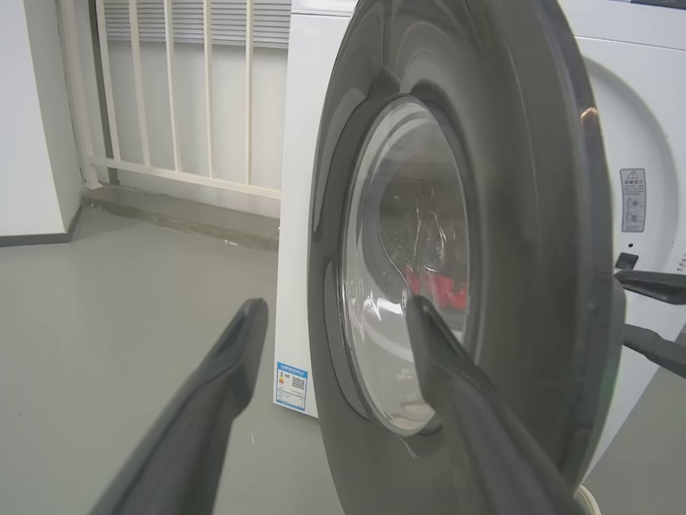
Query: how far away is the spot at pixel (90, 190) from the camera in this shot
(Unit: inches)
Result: That's 73.7 in.
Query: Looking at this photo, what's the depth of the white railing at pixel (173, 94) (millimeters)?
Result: Roughly 1568 mm from the viewpoint.
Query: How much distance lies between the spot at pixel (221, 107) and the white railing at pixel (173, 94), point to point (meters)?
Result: 0.236 m or so.
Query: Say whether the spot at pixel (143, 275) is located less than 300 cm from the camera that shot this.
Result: Yep.
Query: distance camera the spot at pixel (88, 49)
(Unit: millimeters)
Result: I'd estimate 1627 mm.
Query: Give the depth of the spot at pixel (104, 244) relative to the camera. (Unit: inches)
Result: Roughly 57.8 in from the viewpoint.
